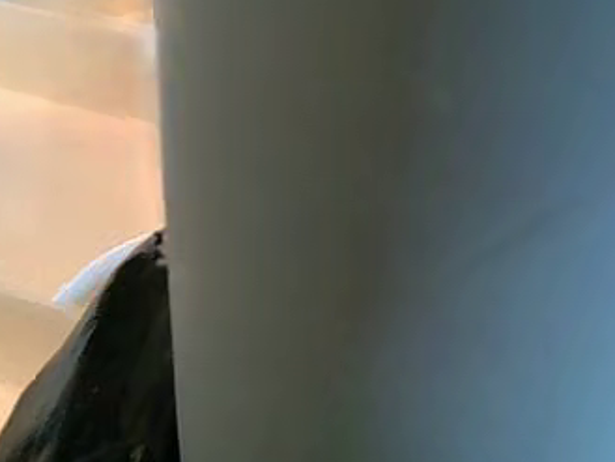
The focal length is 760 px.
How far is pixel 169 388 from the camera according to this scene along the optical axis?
0.064 metres

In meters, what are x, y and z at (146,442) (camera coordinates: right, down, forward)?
(-0.013, 0.016, 0.061)

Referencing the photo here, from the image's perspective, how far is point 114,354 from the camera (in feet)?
0.221

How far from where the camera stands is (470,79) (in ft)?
0.144

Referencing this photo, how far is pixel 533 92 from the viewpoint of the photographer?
0.044 meters

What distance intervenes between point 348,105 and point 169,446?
0.031 m

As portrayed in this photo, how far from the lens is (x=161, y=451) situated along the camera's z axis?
2.38 inches

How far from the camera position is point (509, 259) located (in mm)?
50

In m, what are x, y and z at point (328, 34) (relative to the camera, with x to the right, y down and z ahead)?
(0.001, -0.012, 0.044)

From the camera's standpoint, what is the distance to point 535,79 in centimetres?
4.4

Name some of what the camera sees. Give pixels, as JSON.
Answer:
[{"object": "leg", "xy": [492, 150]}]

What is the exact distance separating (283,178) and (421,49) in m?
0.013

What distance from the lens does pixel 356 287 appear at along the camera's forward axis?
53 millimetres
